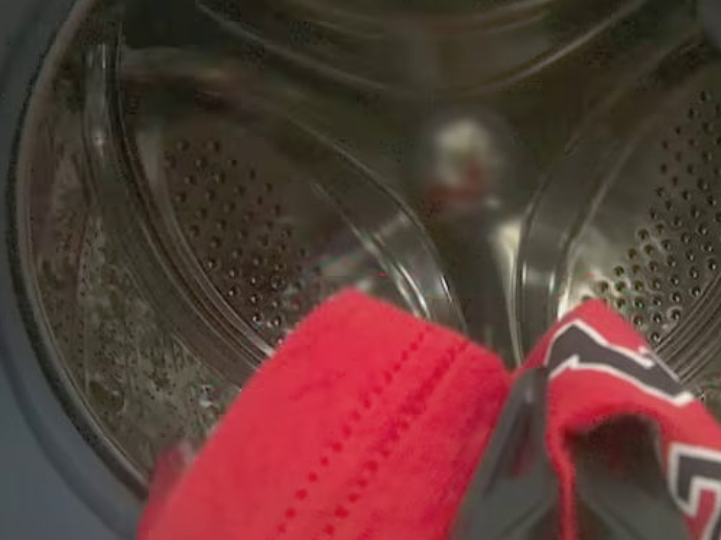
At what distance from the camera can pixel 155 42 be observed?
1.534 ft

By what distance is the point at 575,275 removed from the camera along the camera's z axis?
481mm

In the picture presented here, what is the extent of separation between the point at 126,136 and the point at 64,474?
24.0 centimetres

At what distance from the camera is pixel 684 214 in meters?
0.451

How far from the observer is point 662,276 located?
1.560ft

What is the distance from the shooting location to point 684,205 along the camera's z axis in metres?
0.446

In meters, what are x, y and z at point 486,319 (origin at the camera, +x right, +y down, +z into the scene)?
(0.090, 0.037, 0.508)

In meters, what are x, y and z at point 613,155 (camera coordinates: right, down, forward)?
(0.164, -0.076, 0.442)

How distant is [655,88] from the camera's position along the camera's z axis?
1.388 feet

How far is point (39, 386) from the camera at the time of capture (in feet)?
0.924

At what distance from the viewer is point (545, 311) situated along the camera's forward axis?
49.0cm

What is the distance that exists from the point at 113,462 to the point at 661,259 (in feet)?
1.159

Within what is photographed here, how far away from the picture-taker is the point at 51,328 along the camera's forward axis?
11.86 inches

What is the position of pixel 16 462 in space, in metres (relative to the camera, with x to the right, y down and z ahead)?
(-0.106, 0.062, 0.260)
